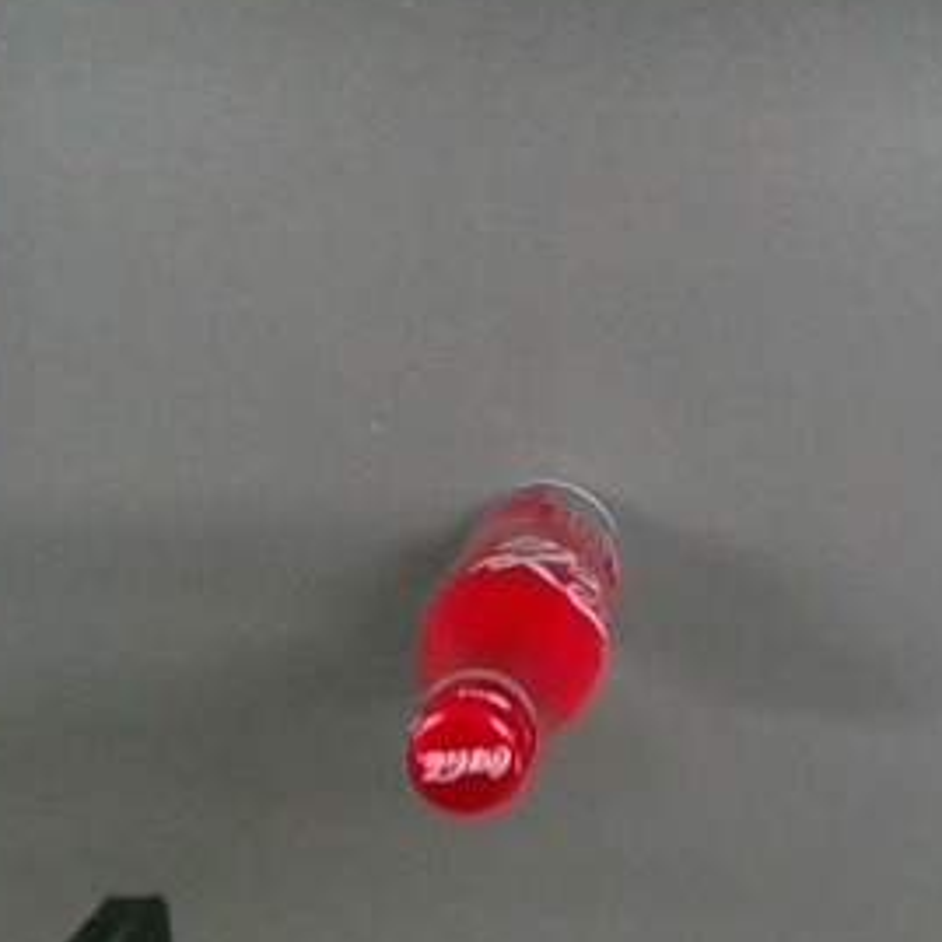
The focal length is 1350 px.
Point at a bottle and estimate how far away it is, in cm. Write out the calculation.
Location: (509, 646)
Edge pixels: (417, 634), (600, 661)
Apparent size = √((600 - 417)² + (661 - 634)²) = 185 px
Physical size ≈ 5.0 cm
Distance from the camera = focal length · physical size / apparent size = 1350 · 5.0 / 185 = 36.5 cm
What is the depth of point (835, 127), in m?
0.452
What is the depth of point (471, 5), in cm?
44.6
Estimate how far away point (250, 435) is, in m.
0.471
